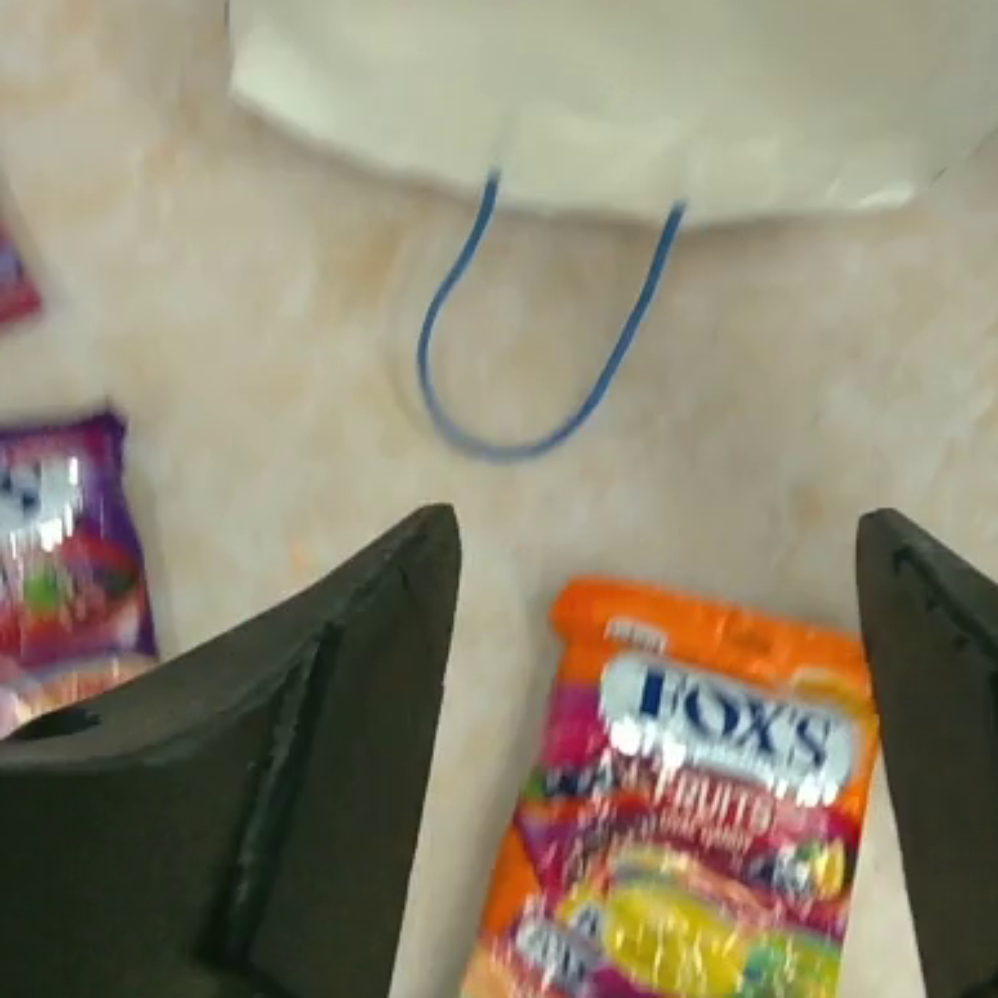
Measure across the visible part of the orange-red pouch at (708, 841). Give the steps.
Physical size ≈ 12.0 cm
Endpoints: (521, 797), (852, 876)
Apparent size = √((852 - 521)² + (876 - 797)²) = 340 px
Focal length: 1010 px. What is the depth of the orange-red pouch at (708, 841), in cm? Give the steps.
Distance = focal length · physical size / apparent size = 1010 · 12.0 / 340 = 35.6 cm
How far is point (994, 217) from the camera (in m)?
0.498
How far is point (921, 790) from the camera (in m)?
0.113
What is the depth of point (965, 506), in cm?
43.6
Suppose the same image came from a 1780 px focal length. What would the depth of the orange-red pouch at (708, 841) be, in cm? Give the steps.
Distance = focal length · physical size / apparent size = 1780 · 12.0 / 340 = 62.8 cm
